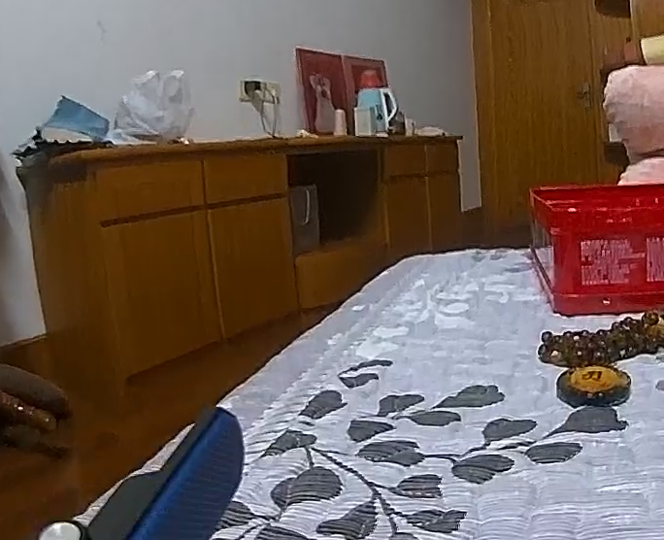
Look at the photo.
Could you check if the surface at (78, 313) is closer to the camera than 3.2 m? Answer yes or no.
yes
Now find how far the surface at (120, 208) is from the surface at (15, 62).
0.68 m
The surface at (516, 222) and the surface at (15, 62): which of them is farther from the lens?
the surface at (516, 222)
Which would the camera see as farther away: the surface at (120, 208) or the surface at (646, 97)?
the surface at (120, 208)
